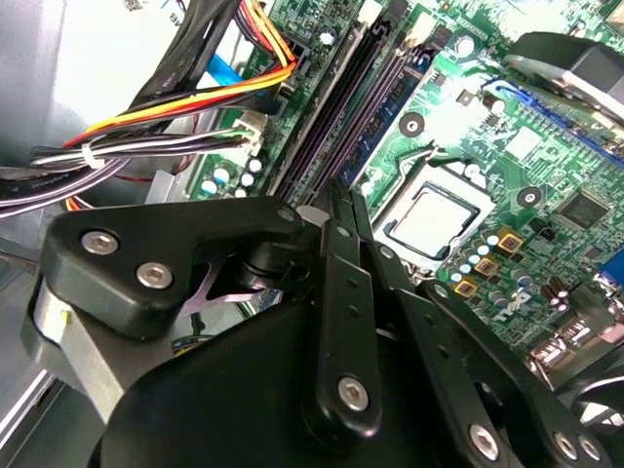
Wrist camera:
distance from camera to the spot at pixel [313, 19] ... 16.3cm.
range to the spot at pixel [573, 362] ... 24.3cm.
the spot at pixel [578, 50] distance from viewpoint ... 10.9cm.
